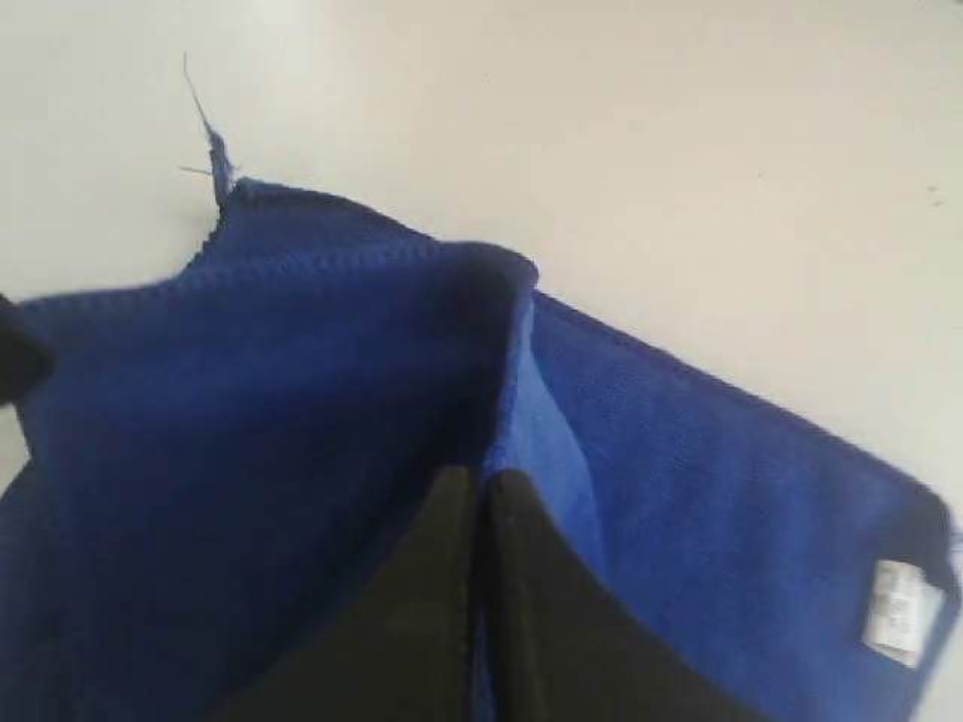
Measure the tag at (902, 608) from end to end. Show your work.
True span ≈ 2.9 cm
Endpoints: (892, 659), (911, 565)
Span in the image = √((911 - 892)² + (659 - 565)²) = 96 px
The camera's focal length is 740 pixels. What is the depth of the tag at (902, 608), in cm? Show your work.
Distance = focal length · true span / span in the image = 740 · 2.9 / 96 = 22.4 cm
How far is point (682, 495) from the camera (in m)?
0.243
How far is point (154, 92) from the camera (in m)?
0.328
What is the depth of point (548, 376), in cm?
26.1
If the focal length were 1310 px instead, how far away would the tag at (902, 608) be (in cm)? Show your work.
Distance = focal length · true span / span in the image = 1310 · 2.9 / 96 = 39.6 cm
